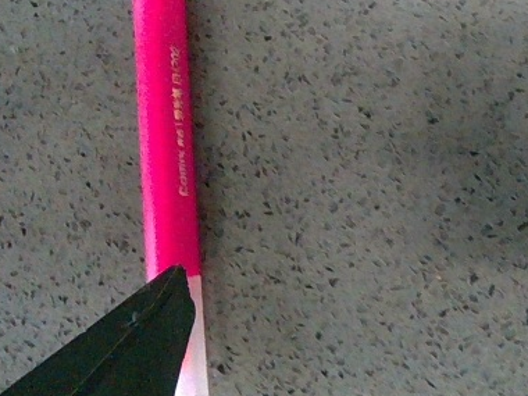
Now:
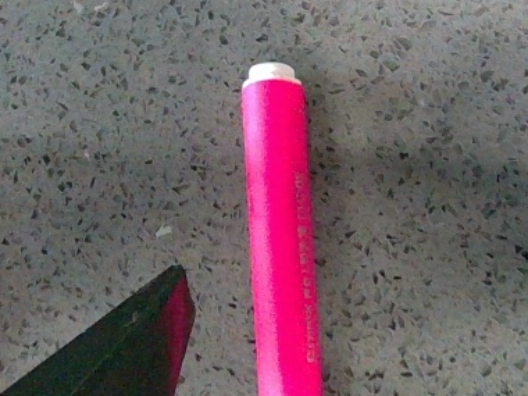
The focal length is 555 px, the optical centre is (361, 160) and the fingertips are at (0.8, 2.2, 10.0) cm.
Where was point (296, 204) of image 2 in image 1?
[171, 71]
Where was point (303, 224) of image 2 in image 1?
[179, 88]
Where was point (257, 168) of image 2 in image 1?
[139, 44]
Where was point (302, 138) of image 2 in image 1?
[178, 21]
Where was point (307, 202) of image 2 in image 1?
[183, 72]
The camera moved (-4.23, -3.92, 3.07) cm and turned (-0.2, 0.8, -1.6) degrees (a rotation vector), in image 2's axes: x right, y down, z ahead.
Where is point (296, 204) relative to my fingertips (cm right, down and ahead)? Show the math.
Same point in image 1: (171, 71)
Lens distortion: small
Without the rotation = (171, 71) rotated by (0.2, -0.8, 1.6) degrees = (165, 63)
Shift in y = 63 - 204 = -141 px
Pixels from centre = 63 - 160 = -97 px
Depth = (focal length × move down - pixels from centre × move ahead) / shift = (555 × (-3.92) - (-97) × 3.07) / (-141) = (-2175.6 - (-297.79)) / (-141) = -1877.81 / (-141) = 13.3 cm
Right of the camera = (x - centre x) × depth / focal length = (296 - 361) × 13.3 / 555 = -1.6 cm
Down from the camera = (y - centre y) × depth / focal length = (204 - 160) × 13.3 / 555 = 1.1 cm
Offset = (right, down, depth) - fingertips = (-1.6, 1.1, 13.3) - (0.8, 2.2, 10.0) = (-2.4, -1.1, 3.3) cm
Between the fingers? no
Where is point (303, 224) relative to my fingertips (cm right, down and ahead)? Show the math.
Same point in image 1: (179, 88)
Lens distortion: small
Without the rotation = (179, 88) rotated by (0.2, -0.8, 1.6) degrees = (172, 80)
Shift in y = 80 - 224 = -144 px
Pixels from centre = 80 - 160 = -80 px
Depth = (focal length × move down - pixels from centre × move ahead) / shift = (555 × (-3.92) - (-80) × 3.07) / (-144) = (-2175.6 - (-245.6)) / (-144) = -1930 / (-144) = 13.4 cm
Right of the camera = (x - centre x) × depth / focal length = (303 - 361) × 13.4 / 555 = -1.4 cm
Down from the camera = (y - centre y) × depth / focal length = (224 - 160) × 13.4 / 555 = 1.5 cm
Offset = (right, down, depth) - fingertips = (-1.4, 1.5, 13.4) - (0.8, 2.2, 10.0) = (-2.2, -0.7, 3.4) cm
Between the fingers? no
